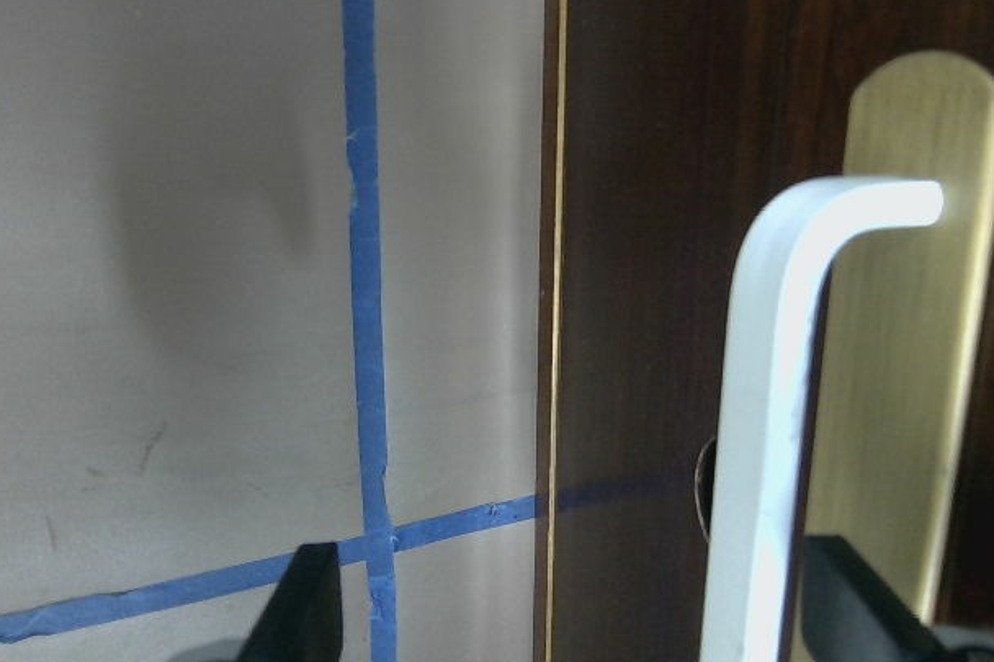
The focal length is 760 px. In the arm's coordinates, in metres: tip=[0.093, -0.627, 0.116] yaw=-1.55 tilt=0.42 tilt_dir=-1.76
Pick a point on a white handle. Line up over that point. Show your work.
White handle: pixel (800, 232)
Where the gripper would land: (407, 387)
Gap right in the picture ~ 0.020 m
Gap up in the picture ~ 0.072 m
Picture right, in the arm's axes = (cos(yaw), sin(yaw)) = (cos(-1.55), sin(-1.55)) = (0.021, -1.000)
Picture up, in the arm's axes = (-sin(yaw), cos(yaw)) = (1.000, 0.021)
Move = gap right * picture right + gap up * picture up = 0.020 * (0.021, -1.000) + 0.072 * (1.000, 0.021) = (0.072, -0.018) m
New position = tip + move = (0.093, -0.627) + (0.072, -0.018) = (0.165, -0.645) m
Length of the move = sqrt(0.072**2 + (-0.018)**2) = 0.074 m
Lined up before moving (within 0.02 m)? 0.074 >= 0.02, so no
